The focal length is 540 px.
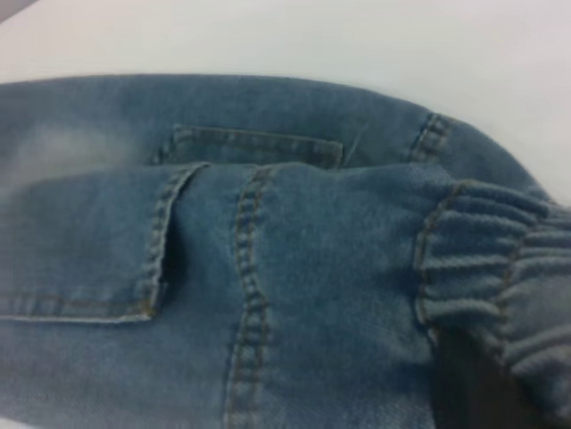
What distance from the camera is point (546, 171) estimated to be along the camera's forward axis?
0.777ft

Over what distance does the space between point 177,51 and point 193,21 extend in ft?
0.071

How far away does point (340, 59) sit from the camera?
290 millimetres

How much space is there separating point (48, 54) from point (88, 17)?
1.69 inches

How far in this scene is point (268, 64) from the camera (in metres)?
0.312

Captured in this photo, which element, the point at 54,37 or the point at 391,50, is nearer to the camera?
the point at 391,50

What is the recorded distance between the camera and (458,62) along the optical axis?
0.851 ft

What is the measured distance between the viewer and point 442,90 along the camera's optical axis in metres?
0.261

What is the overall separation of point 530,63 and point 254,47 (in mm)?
150

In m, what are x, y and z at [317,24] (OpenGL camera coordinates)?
(0.020, 0.106, -0.298)

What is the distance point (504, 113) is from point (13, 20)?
0.374 metres

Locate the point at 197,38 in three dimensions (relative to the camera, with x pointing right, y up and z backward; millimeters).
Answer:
(-52, 112, -341)

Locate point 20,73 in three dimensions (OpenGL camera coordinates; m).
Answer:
(-0.197, 0.110, -0.413)

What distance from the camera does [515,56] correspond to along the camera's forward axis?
0.815ft

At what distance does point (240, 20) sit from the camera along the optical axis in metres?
0.322

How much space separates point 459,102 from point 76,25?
0.919 feet

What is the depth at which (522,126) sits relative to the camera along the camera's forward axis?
0.244m

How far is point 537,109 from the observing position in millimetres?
241

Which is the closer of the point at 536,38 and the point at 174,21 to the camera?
the point at 536,38

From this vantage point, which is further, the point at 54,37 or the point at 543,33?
the point at 54,37
